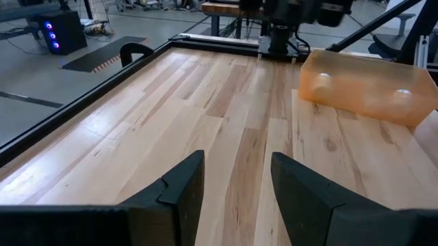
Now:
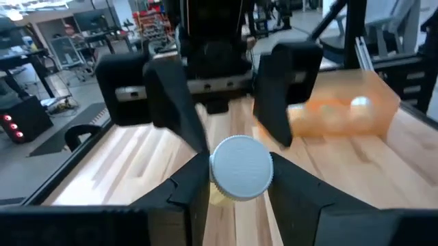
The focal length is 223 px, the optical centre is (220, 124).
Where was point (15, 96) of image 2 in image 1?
[58, 7]
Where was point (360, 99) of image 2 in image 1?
[403, 91]
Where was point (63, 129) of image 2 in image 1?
[96, 52]
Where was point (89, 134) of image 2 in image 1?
[142, 54]
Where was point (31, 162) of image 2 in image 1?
[63, 74]
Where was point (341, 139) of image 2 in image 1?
[371, 120]
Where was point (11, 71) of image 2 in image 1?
out of view
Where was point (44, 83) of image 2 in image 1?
[86, 1]
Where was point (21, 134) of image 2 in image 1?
[57, 46]
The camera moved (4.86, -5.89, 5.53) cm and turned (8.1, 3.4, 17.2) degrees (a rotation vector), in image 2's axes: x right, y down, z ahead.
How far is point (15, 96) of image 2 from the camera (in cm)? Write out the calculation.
In image 1: (58, 7)
Lens distortion: small
With the camera's turn undone = (58, 7) rotated by (-8.1, -3.4, -17.2) degrees = (22, 93)
Shift in x = 22 - 15 = 7 px, too small to triangulate
Estimated depth ≈ 308.2 cm
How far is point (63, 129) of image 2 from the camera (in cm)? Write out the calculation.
In image 1: (96, 52)
Lens distortion: small
With the camera's turn undone = (96, 52) rotated by (-8.1, -3.4, -17.2) degrees = (70, 125)
Shift in x = 70 - 63 = 7 px, too small to triangulate
Estimated depth ≈ 303.6 cm
